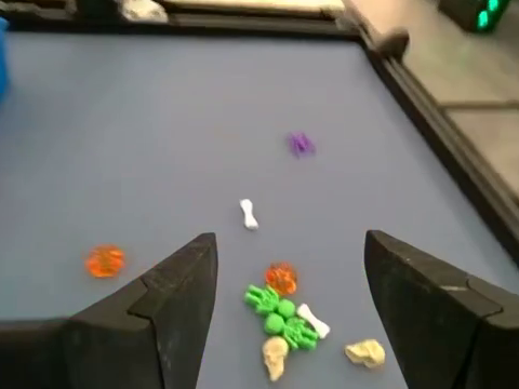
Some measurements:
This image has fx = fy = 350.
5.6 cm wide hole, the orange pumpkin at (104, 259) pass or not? Yes.
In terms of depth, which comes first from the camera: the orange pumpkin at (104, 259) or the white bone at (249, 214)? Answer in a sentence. Pretty sure it's the orange pumpkin.
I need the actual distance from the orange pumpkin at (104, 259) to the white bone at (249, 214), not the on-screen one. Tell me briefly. 11.5 cm or so.
